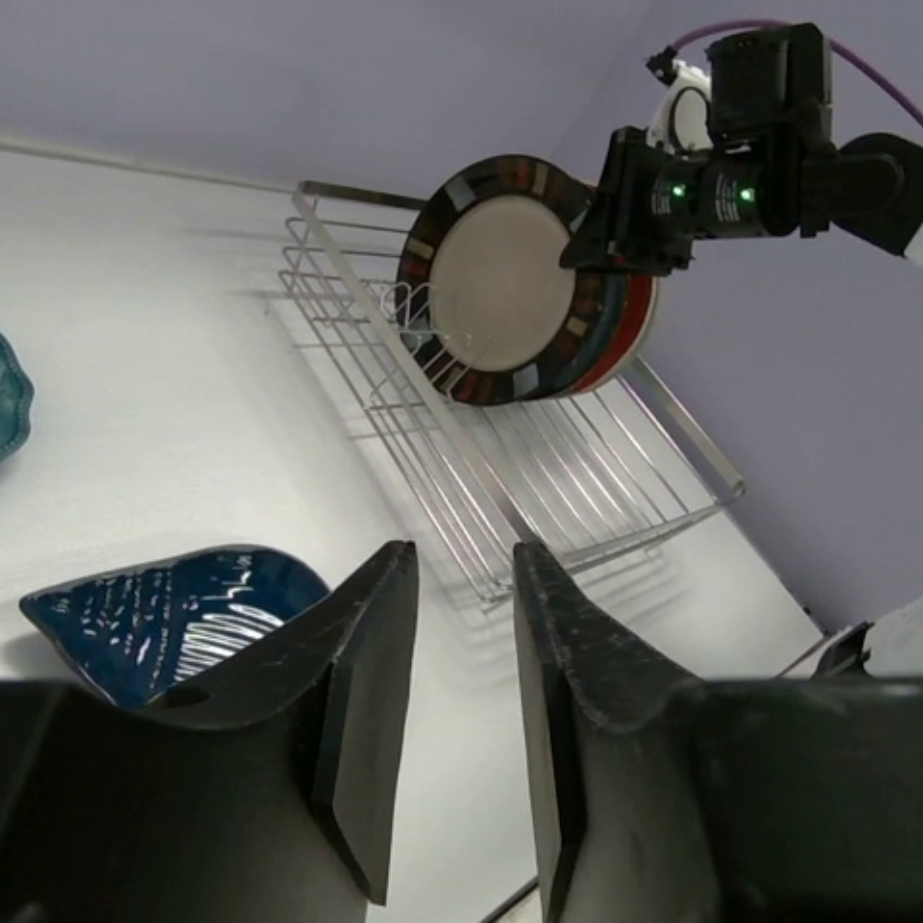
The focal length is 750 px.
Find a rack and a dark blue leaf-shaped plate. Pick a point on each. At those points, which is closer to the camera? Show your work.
Rack: at (587, 475), depth ≈ 78.1 cm
Dark blue leaf-shaped plate: at (137, 629), depth ≈ 39.1 cm
Comparison: 39.1 < 78.1
Closer to the camera: dark blue leaf-shaped plate
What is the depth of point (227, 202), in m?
0.755
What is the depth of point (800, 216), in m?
0.456
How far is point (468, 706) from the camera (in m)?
0.513
